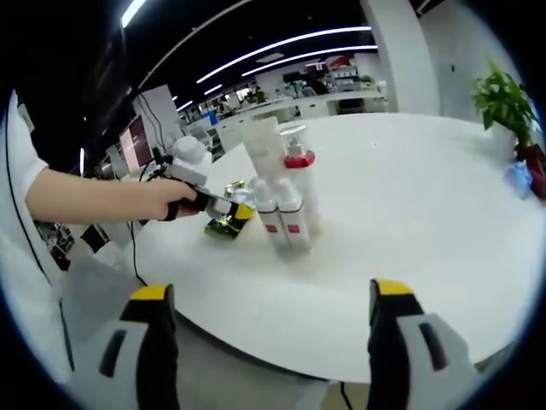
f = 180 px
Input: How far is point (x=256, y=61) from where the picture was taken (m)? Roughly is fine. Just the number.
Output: 4.06
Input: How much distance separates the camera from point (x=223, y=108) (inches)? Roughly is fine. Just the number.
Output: 171
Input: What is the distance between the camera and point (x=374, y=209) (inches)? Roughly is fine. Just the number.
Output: 11
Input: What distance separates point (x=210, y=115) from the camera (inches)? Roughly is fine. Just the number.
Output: 134
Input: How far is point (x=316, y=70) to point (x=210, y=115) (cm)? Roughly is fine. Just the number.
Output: 297
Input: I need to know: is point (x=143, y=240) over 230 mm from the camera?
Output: Yes.
